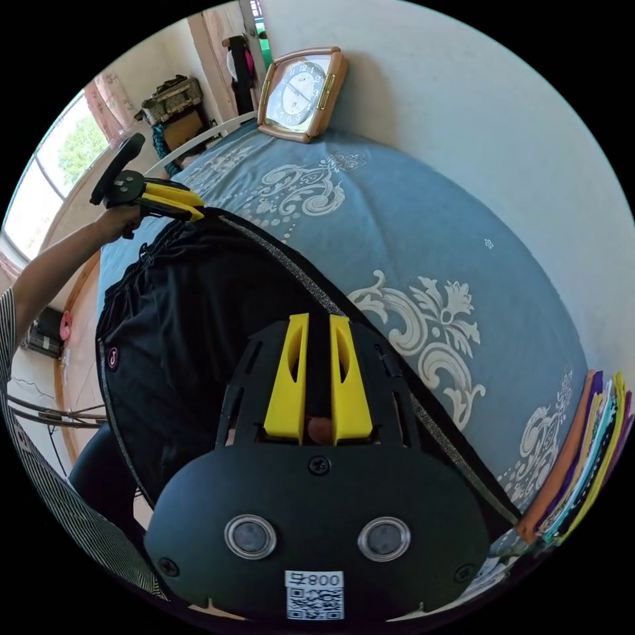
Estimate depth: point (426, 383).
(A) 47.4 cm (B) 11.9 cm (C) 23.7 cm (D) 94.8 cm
(C) 23.7 cm
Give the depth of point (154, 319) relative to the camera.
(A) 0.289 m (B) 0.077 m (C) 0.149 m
(A) 0.289 m
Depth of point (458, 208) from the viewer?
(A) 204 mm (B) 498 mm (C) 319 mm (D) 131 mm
(C) 319 mm
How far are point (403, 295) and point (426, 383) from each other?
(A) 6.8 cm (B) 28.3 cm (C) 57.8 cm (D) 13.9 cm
(D) 13.9 cm
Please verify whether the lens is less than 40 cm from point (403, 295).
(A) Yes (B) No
(A) Yes
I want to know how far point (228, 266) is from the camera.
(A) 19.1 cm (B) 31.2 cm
(B) 31.2 cm
